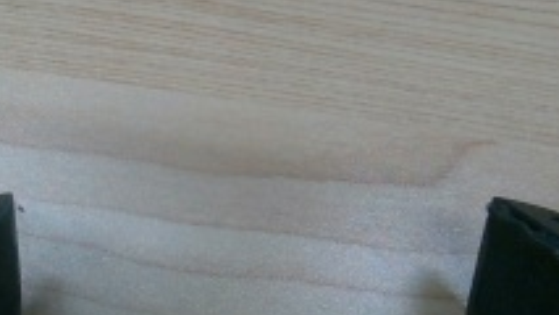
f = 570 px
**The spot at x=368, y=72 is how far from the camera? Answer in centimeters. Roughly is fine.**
14 cm

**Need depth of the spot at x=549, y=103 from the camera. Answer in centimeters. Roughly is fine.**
14 cm

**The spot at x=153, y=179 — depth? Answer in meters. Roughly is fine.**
0.11 m

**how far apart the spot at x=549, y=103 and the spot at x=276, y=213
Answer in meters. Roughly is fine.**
0.07 m

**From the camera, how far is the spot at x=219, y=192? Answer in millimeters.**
114 mm

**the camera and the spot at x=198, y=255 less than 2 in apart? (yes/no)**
No

